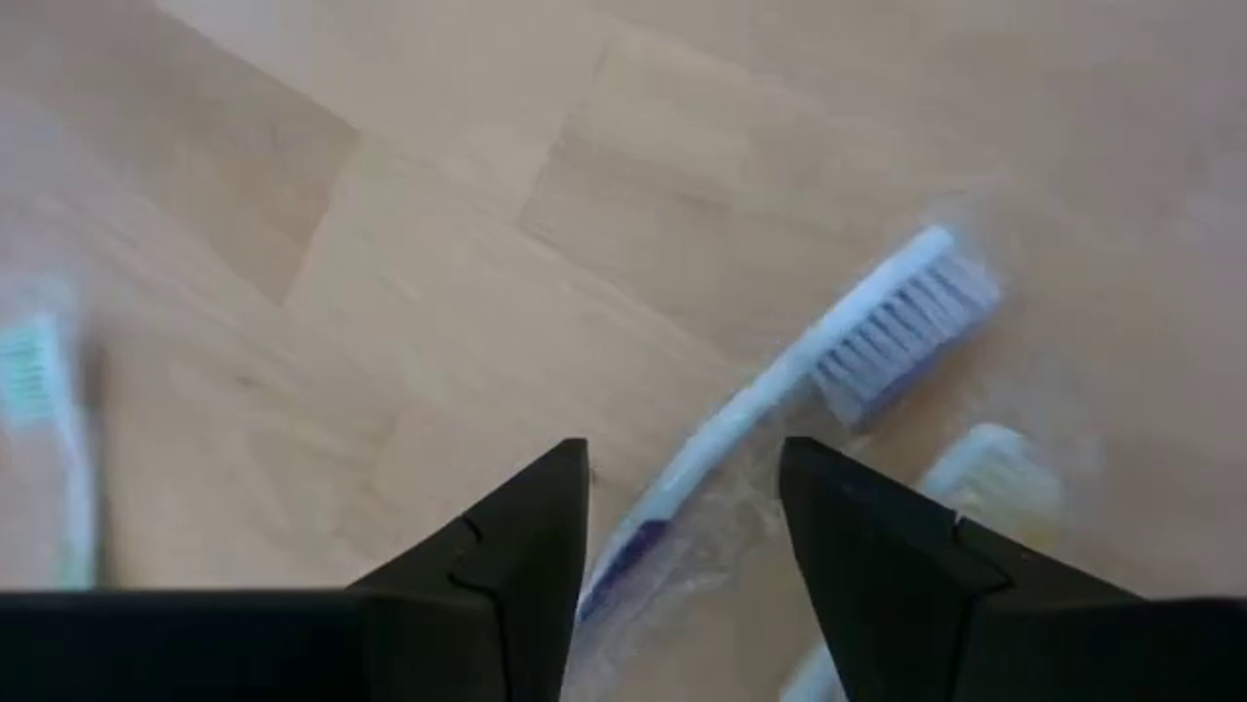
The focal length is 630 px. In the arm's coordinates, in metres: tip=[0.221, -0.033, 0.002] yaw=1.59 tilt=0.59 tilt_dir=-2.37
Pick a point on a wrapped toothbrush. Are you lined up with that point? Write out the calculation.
Wrapped toothbrush: pixel (780, 398)
Spot straight below the gripper: (701, 458)
Gap right in the picture: about 0.014 m
Gap up in the picture: about 0.012 m
Picture right, in the arm's axes = (cos(yaw), sin(yaw)) = (cos(1.59), sin(1.59)) = (-0.019, 1.000)
Picture up, in the arm's axes = (-sin(yaw), cos(yaw)) = (-1.000, -0.019)
Move = gap right * picture right + gap up * picture up = 0.014 * (-0.019, 1.000) + 0.012 * (-1.000, -0.019) = (-0.012, 0.014) m
Goal = tip + move = (0.221, -0.033) + (-0.012, 0.014) = (0.209, -0.019) m
Length of the move = sqrt((-0.012)^2 + 0.014^2) = 0.018 m
Lined up (within 0.02 m)? 0.018 < 0.02, so yes
